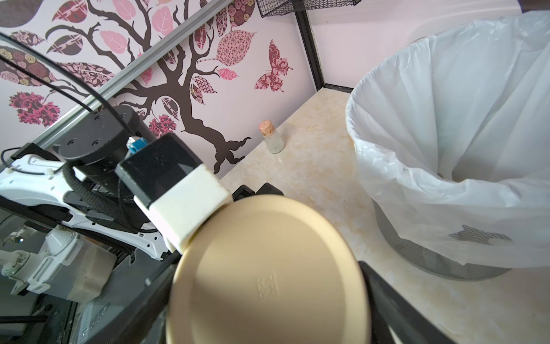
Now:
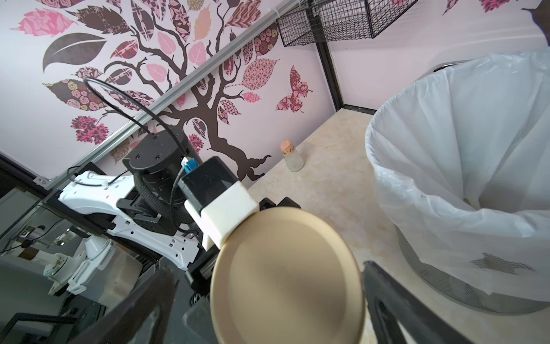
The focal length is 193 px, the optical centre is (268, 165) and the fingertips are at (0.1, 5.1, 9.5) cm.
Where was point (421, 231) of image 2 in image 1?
[401, 206]
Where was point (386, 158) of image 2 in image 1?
[366, 132]
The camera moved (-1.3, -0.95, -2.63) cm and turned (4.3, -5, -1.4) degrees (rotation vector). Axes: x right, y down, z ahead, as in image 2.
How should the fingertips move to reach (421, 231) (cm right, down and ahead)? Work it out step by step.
In image 1: (401, 206)
Lens distortion: small
Without the rotation = (401, 206) rotated by (-4.3, 5, 1.4) degrees = (429, 229)
Shift in x = 429 − 421 = 8 px, too small to triangulate
Depth ≈ 21.4 cm
Right of the camera ≈ 17.1 cm
Down from the camera ≈ 6.8 cm
From the fingertips = (right, down, depth) − fingertips = (17.1, 6.8, 21.4) − (0.1, 5.1, 9.5) = (17.0, 1.7, 11.9) cm
Would the fingertips close on that exact spot? no
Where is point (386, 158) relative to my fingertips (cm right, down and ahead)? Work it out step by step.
In image 1: (366, 132)
Lens distortion: small, but non-square pixels can throw off triangulation
Depth ≈ 28.2 cm
Right of the camera ≈ 17.4 cm
Down from the camera ≈ -1.0 cm
From the fingertips = (right, down, depth) − fingertips = (17.4, -1.0, 28.2) − (0.1, 5.1, 9.5) = (17.3, -6.1, 18.7) cm
Would the fingertips close on that exact spot? no
